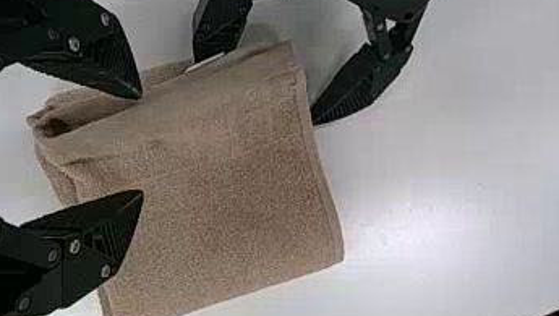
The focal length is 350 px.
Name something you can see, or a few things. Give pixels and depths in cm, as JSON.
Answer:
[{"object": "towel", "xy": [224, 200], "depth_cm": 26.8}]

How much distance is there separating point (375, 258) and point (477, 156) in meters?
0.15

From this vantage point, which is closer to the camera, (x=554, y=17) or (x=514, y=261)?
(x=554, y=17)

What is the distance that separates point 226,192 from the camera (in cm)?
26.8

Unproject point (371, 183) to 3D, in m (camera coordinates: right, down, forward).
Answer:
(0.088, 0.025, 0.343)

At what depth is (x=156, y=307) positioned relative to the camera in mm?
255

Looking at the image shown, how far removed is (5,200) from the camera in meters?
0.26

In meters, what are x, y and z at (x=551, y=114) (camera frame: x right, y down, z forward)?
(0.291, -0.047, 0.383)

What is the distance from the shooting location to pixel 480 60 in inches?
13.42

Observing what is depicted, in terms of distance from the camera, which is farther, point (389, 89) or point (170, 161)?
point (389, 89)

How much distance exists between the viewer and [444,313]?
416 millimetres

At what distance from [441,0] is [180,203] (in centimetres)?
28.5

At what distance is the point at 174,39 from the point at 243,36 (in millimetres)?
55

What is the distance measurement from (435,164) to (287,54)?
8.09 inches

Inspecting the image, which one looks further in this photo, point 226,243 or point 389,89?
point 389,89

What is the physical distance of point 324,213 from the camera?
0.28 m

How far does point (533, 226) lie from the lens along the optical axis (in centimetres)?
42.0

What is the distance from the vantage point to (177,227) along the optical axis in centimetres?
25.9
